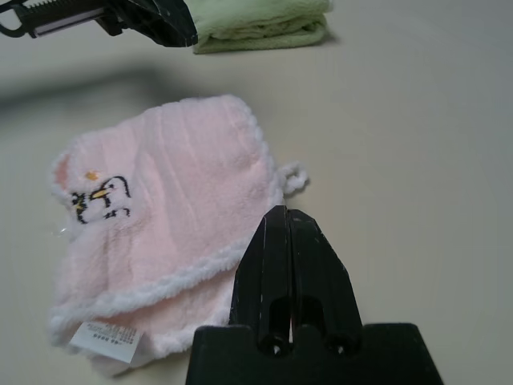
Prompt: Let me know the length of the small white tag. (in centimetres)
Response: 2.8 centimeters.

Prompt: From this vantage point, how far off is the pink towel at (166, 192) in centimetres?
Response: 17.7 centimeters.

Prompt: ok so the green towel at (228, 24) and the small white tag, which one is further away from the camera in this shot
Response: The green towel.

